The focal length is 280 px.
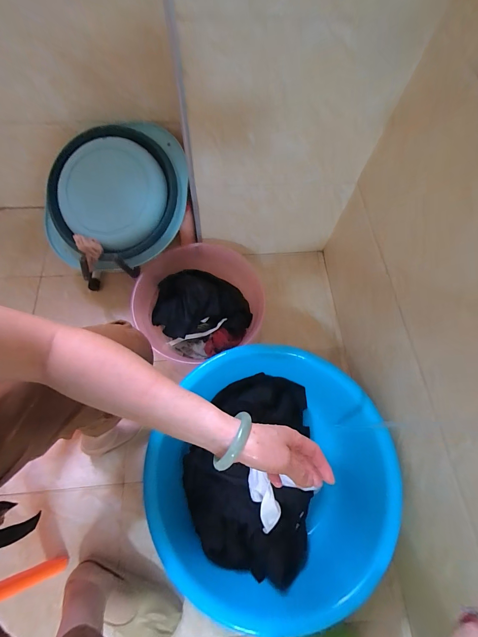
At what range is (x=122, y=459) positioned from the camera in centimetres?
71.1

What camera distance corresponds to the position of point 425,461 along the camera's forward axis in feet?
1.749

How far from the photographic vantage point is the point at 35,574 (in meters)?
0.552

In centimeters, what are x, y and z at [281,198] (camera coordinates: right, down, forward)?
(10.8, -30.9, 73.1)

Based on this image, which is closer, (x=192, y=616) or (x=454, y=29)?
(x=454, y=29)

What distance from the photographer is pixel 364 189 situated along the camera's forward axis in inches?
26.85

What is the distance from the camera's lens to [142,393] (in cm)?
30.5

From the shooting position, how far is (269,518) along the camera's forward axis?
527 millimetres

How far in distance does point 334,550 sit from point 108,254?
822 mm

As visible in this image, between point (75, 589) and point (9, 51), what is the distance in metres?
1.095

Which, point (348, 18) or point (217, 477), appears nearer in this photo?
point (348, 18)

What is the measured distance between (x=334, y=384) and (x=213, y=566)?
438 mm

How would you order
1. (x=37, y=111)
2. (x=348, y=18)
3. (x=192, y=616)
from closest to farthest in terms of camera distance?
(x=348, y=18)
(x=192, y=616)
(x=37, y=111)

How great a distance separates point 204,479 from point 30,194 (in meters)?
1.008

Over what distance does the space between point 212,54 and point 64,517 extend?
38.42 inches

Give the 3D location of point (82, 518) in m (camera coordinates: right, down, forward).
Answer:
(-0.360, 0.458, 0.653)

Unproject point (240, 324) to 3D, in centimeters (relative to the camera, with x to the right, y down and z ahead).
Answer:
(0.3, 1.5, 76.7)

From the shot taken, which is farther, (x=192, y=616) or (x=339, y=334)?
(x=339, y=334)

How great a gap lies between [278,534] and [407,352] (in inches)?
17.24

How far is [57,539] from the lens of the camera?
2.079 ft

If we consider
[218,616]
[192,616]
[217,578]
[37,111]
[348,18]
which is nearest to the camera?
[348,18]

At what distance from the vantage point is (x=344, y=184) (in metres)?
0.692

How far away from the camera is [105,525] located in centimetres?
64.8
